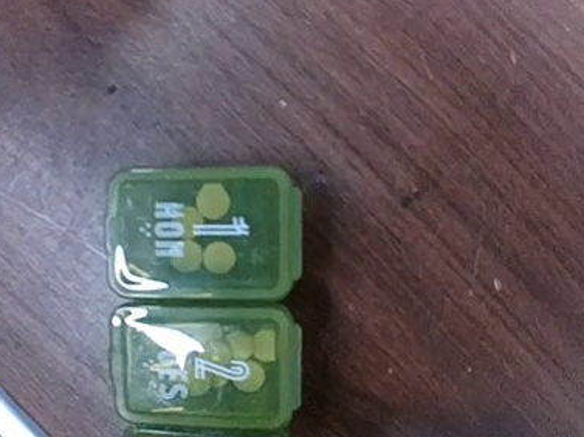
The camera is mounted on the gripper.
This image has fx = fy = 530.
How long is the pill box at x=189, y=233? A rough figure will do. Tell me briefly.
About 4 centimetres, I think.
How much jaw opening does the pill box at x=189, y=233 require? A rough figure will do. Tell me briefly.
I'd estimate 3 centimetres.
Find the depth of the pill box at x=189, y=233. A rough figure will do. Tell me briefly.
The pill box at x=189, y=233 sits about 11 centimetres away.
